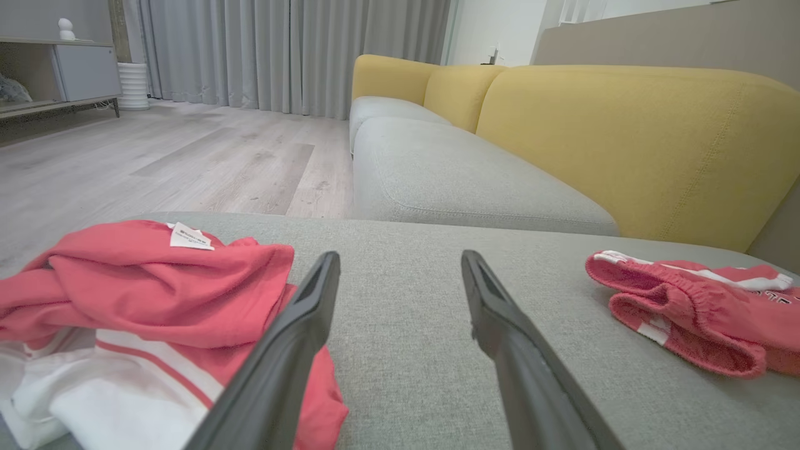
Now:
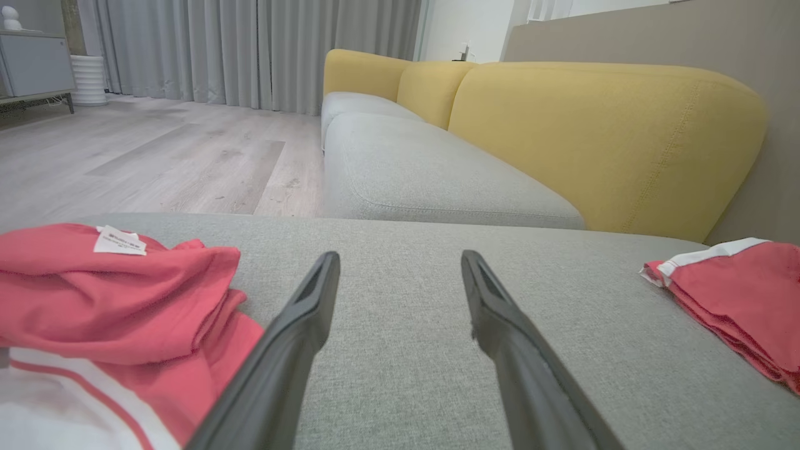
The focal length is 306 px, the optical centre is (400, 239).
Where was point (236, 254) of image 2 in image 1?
[291, 251]
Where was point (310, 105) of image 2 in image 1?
[338, 110]
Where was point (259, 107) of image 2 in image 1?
[289, 112]
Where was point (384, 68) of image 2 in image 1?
[412, 72]
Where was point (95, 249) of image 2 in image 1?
[171, 243]
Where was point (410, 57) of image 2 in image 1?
[437, 61]
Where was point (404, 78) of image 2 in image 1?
[431, 82]
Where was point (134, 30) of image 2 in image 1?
[175, 39]
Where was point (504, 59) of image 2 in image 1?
[534, 62]
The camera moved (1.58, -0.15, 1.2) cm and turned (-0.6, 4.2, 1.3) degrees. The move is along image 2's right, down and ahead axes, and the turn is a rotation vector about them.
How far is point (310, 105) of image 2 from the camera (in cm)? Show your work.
In image 1: (338, 110)
Lens distortion: small
Corrected for the turn = (338, 110) rotated by (0.6, -4.2, -1.3) degrees = (311, 106)
Parallax in x = 311 - 310 = 1 px, too small to triangulate
Depth by eye ≈ 327.2 cm
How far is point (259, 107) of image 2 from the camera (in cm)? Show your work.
In image 1: (289, 112)
Lens distortion: small
Corrected for the turn = (289, 112) rotated by (0.6, -4.2, -1.3) degrees = (259, 107)
Parallax in x = 259 - 259 = 0 px, too small to triangulate
Depth by eye ≈ 315.4 cm
